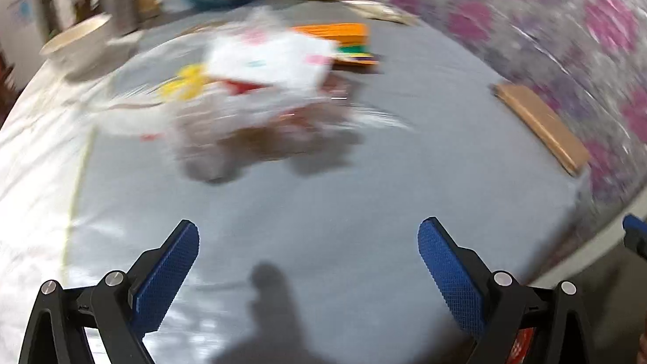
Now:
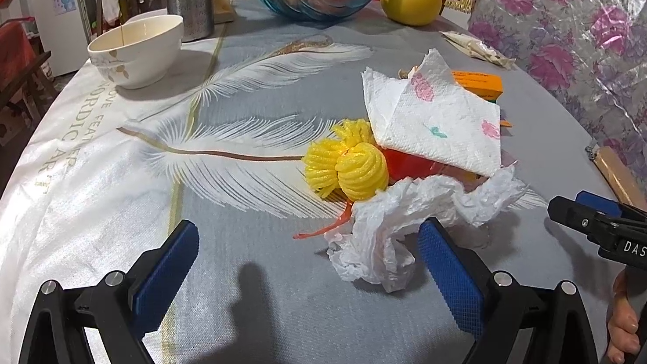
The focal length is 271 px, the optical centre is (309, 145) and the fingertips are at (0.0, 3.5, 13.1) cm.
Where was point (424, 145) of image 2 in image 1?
[236, 72]
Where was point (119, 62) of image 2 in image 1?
[62, 57]
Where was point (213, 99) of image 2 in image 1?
[126, 74]
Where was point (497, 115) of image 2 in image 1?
[334, 52]
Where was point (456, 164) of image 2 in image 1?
[265, 83]
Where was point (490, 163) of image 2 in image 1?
[300, 80]
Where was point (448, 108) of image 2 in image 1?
[274, 47]
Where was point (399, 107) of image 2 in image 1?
[226, 52]
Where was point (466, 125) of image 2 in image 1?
[286, 57]
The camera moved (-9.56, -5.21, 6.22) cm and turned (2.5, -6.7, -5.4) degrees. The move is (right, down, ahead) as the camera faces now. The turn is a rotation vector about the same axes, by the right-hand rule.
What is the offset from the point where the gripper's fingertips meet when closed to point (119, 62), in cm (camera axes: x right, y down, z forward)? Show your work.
Same point in image 1: (62, 57)
Lens distortion: too large to triangulate
Depth ~ 20.2 cm
Right of the camera ~ -18.1 cm
Down from the camera ~ -7.9 cm
Offset = (right, down, depth) - fingertips = (-18.1, -7.9, 20.2) - (0.0, 3.5, 13.1) = (-18.1, -11.4, 7.1) cm
Is that point where the fingertips would close? no
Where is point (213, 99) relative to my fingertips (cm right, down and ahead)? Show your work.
Same point in image 1: (126, 74)
Lens distortion: too large to triangulate
Depth ~ 23.3 cm
Right of the camera ~ -8.7 cm
Down from the camera ~ -4.2 cm
Offset = (right, down, depth) - fingertips = (-8.7, -4.2, 23.3) - (0.0, 3.5, 13.1) = (-8.7, -7.7, 10.2) cm
Is that point where the fingertips would close? no
